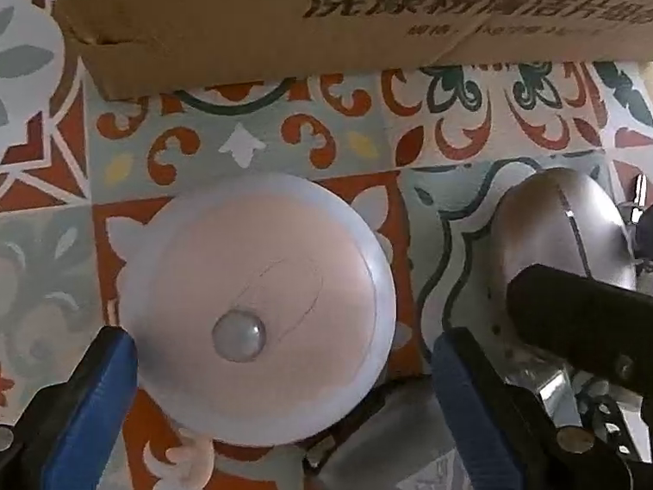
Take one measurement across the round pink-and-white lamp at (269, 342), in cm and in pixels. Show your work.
Real span ≈ 6.7 cm
Endpoints: (217, 181), (301, 438)
Span in pixels = √((301 − 217)² + (438 − 181)²) = 270 px
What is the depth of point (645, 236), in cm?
14.1
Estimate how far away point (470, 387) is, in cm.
9.2
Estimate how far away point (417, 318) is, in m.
0.16
